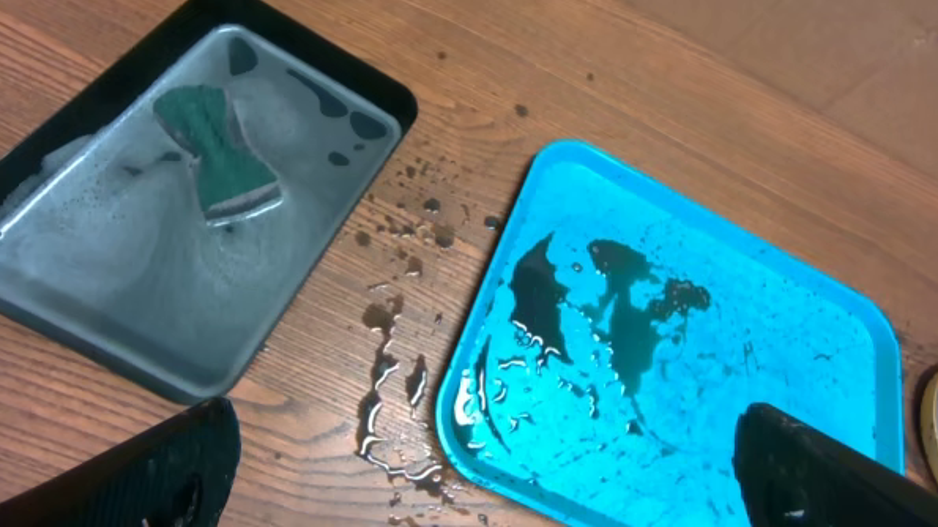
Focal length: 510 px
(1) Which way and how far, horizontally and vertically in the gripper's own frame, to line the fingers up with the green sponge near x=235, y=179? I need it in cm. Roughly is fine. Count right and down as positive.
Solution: -17, 4
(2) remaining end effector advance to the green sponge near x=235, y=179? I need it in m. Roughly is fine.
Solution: 0.26
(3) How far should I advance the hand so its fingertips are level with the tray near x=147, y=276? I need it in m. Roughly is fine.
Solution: 0.21
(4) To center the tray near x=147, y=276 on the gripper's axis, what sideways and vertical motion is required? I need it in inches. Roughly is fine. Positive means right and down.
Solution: -9, 4
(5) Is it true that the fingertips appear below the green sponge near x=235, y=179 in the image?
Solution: yes
